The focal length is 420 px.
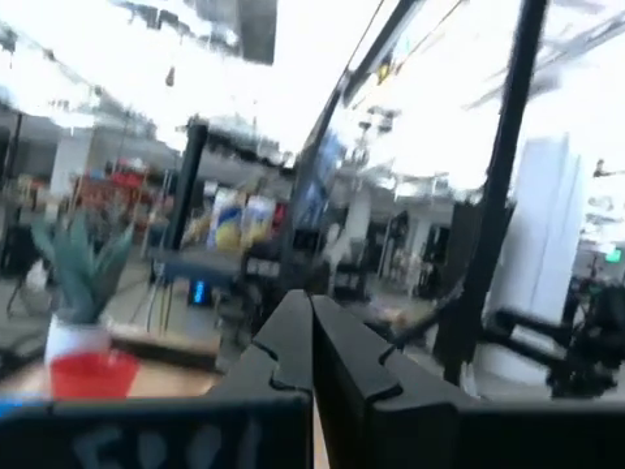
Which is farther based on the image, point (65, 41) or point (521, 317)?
point (65, 41)

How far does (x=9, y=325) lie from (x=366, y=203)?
3202mm

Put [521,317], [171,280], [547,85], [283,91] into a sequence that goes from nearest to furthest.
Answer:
[521,317]
[171,280]
[547,85]
[283,91]

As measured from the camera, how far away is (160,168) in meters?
4.180

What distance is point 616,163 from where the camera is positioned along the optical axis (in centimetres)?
378.2

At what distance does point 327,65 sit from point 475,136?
62.16 inches

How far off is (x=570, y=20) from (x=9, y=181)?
198.09 inches

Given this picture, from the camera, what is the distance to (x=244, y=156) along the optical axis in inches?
53.31

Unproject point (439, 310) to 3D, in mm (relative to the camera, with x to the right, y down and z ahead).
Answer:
(259, 157, 889)

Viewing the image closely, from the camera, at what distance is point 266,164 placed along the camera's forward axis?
143.7 centimetres

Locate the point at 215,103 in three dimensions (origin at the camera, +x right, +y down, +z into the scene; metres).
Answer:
(-0.976, -1.311, 4.165)

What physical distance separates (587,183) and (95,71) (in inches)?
181.30

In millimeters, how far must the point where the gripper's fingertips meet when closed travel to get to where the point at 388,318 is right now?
1147

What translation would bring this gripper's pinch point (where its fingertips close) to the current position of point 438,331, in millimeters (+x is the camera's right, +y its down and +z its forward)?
(260, 183, 793)

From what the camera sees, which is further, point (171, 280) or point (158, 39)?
point (158, 39)

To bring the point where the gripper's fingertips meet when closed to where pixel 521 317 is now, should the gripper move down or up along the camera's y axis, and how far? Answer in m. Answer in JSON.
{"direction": "down", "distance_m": 0.167}

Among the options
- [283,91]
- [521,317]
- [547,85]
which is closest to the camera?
[521,317]

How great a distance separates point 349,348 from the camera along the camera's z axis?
0.076 m

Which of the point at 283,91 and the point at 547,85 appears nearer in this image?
the point at 547,85

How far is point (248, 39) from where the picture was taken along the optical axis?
377.5 centimetres

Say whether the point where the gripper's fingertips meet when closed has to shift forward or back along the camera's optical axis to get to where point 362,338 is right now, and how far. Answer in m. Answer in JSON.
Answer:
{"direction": "back", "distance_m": 0.030}

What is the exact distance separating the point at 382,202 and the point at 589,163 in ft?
5.739

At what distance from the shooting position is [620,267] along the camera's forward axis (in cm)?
394.7

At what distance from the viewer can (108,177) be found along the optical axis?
13.449ft

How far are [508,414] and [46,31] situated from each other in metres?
4.958

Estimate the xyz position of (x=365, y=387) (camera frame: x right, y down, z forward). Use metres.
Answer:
(0.008, 0.023, 0.064)

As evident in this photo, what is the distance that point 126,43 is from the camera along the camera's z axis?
12.858 feet
